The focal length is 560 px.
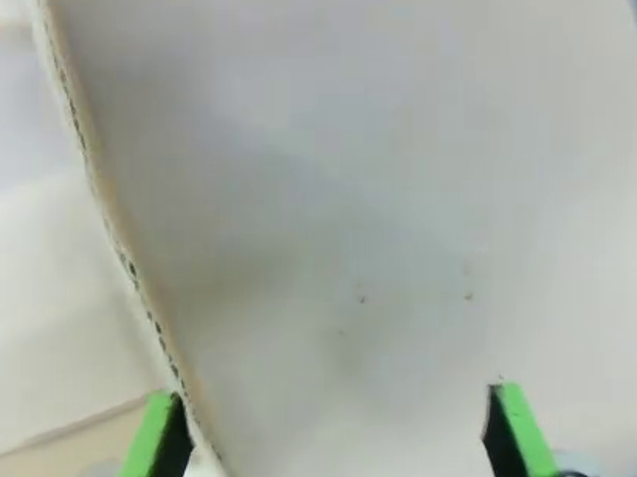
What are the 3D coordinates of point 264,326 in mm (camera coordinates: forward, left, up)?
(346, 34, -55)

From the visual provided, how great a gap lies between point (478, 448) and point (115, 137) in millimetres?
348

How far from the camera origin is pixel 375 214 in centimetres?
35.4

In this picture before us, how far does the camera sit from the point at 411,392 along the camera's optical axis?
1.260 ft

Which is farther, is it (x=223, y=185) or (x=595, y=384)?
(x=595, y=384)

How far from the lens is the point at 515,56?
1.195 ft

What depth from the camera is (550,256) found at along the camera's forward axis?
0.398m

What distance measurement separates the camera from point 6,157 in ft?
0.926

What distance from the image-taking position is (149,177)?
313 mm

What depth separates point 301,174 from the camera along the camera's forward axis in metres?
0.337

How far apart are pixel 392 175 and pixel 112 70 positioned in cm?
18.3

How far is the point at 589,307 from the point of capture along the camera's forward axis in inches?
16.47

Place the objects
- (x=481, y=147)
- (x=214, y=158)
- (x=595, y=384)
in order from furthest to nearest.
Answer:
(x=595, y=384) → (x=481, y=147) → (x=214, y=158)

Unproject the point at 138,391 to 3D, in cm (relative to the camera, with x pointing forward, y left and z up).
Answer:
(32.5, 11.1, -9.4)

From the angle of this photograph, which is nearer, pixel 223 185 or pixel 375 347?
pixel 223 185

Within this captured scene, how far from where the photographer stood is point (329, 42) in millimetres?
328

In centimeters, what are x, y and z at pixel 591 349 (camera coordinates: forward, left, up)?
(42.6, -22.9, -9.2)

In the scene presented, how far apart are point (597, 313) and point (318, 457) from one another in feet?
0.830

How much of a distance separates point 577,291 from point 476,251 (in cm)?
10.6

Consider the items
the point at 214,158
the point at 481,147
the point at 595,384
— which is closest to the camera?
the point at 214,158

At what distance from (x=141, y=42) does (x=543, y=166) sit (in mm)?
285

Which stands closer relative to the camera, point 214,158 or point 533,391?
point 214,158

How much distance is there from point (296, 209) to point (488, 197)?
0.136 metres
